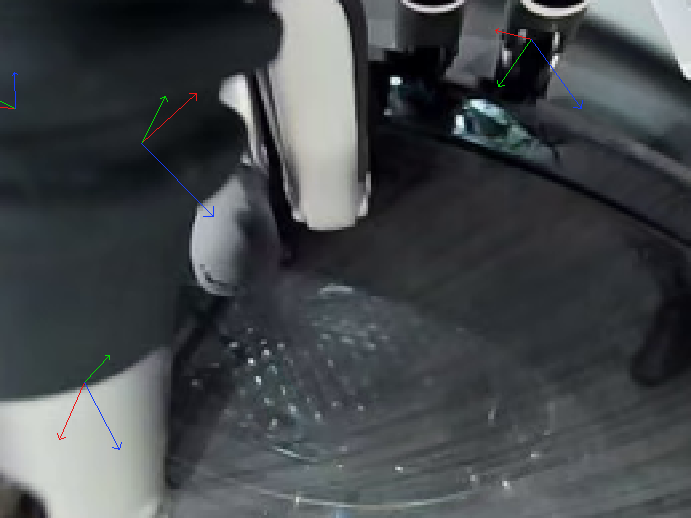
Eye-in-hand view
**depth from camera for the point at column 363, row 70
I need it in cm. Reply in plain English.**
Measured from the camera, the point at column 363, row 70 is 10.5cm away.

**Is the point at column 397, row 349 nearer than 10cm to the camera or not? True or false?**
False.

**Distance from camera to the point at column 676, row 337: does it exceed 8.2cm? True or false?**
True.

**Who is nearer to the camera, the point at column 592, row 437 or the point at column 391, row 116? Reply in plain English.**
Between the point at column 592, row 437 and the point at column 391, row 116, the one that comes first in depth is the point at column 391, row 116.

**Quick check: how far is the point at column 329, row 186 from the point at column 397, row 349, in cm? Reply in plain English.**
The segment joining the point at column 329, row 186 and the point at column 397, row 349 has a length of 7.2cm.

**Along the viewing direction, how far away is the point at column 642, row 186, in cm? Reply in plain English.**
In camera coordinates, the point at column 642, row 186 has a depth of 13.7cm.

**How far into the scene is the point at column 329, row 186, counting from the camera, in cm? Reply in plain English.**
The depth of the point at column 329, row 186 is 12.1cm.

